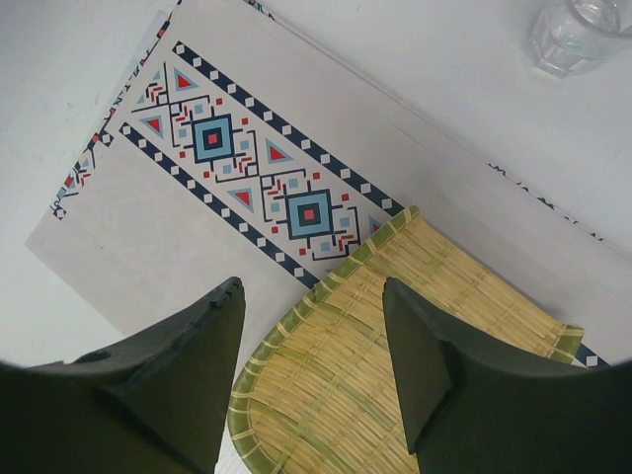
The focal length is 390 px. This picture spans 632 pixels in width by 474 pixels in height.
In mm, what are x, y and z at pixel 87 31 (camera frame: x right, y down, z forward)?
(-192, -174, 318)

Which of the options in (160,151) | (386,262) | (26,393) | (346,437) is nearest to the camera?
(26,393)

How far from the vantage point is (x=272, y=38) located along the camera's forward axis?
0.284 m

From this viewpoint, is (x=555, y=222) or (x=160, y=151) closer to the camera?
(x=555, y=222)

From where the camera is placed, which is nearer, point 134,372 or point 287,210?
point 134,372

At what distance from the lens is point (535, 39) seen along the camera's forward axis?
242mm

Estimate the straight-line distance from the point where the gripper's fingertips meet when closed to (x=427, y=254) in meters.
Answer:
0.117

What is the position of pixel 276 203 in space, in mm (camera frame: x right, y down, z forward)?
(-31, -27, 288)

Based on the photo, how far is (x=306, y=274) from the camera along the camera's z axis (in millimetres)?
284

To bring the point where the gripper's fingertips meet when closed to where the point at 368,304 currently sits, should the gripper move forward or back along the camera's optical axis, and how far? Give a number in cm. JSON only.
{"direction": "forward", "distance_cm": 10.7}

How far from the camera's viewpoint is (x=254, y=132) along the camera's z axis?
289 millimetres

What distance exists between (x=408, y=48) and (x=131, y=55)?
0.219m

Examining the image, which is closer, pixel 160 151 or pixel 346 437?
pixel 346 437

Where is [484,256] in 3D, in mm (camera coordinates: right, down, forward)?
(112, 11, 258)

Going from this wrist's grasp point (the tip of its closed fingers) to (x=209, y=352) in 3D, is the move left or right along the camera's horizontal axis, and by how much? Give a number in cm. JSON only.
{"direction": "left", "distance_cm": 2.6}

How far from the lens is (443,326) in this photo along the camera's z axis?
0.311 ft

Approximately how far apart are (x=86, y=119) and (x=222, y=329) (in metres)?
0.295

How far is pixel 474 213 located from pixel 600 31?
116 mm

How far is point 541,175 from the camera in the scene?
0.250m

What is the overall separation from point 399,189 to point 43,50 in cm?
32.4

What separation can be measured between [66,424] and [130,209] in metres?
0.296

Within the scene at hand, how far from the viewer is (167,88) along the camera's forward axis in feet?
0.995

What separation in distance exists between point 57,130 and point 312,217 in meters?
0.237

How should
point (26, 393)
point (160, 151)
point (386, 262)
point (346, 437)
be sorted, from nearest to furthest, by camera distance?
point (26, 393)
point (386, 262)
point (346, 437)
point (160, 151)

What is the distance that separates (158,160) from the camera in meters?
0.307

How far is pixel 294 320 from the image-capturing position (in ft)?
0.833

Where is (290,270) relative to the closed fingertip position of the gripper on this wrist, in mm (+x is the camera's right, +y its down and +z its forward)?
(-18, 5, 137)
